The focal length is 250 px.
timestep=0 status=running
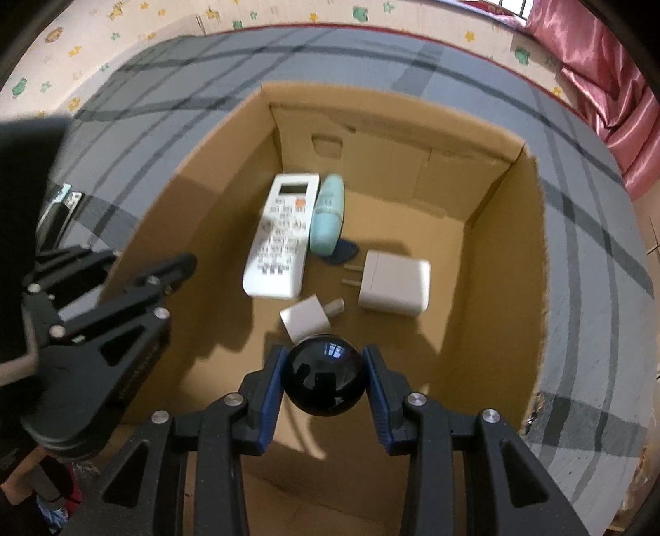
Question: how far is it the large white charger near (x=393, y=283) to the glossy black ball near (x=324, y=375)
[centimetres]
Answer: 10.2 cm

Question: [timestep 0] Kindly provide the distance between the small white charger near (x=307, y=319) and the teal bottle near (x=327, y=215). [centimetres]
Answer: 9.0 cm

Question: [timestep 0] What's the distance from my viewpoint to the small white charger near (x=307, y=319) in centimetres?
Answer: 17.3 cm

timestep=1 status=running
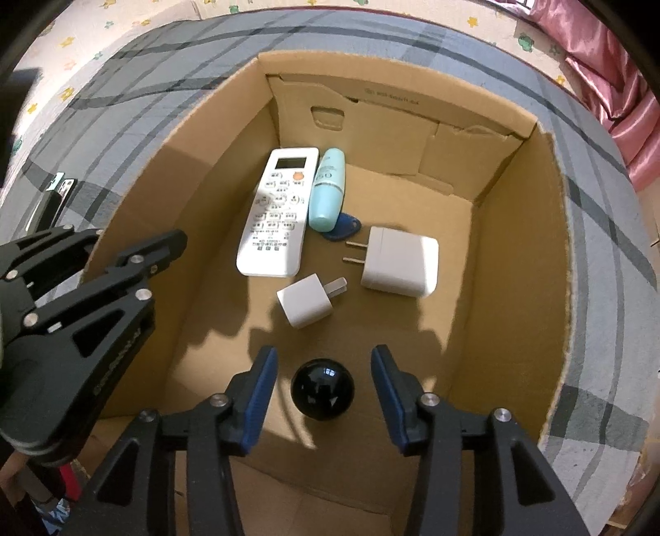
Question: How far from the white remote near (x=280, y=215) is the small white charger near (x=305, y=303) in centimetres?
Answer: 7.3 cm

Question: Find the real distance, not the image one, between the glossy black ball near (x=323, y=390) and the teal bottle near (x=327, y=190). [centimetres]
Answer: 14.1 cm

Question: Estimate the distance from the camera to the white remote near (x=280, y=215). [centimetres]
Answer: 18.5 cm

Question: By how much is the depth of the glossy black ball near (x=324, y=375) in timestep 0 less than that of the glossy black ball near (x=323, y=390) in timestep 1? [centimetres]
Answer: 3.1 cm

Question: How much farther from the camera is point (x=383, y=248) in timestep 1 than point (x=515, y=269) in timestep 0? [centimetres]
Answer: 4.5 cm

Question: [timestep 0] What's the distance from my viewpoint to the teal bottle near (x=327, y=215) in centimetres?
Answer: 20.6 cm

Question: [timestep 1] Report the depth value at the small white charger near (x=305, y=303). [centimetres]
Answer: 15.9 cm

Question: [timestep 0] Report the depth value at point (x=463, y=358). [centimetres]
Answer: 16.2 cm

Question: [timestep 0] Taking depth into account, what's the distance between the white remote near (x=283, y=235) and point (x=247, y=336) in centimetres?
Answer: 8.9 cm

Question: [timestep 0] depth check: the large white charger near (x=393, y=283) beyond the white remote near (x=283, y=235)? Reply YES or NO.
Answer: NO

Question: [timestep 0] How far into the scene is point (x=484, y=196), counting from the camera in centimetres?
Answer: 18.2 cm

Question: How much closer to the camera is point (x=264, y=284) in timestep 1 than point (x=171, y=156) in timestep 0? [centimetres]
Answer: 10.5 cm

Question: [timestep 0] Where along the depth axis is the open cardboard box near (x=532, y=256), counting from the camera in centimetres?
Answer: 10.3 cm

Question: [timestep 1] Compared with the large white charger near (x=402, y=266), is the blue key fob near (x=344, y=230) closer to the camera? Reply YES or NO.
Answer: NO

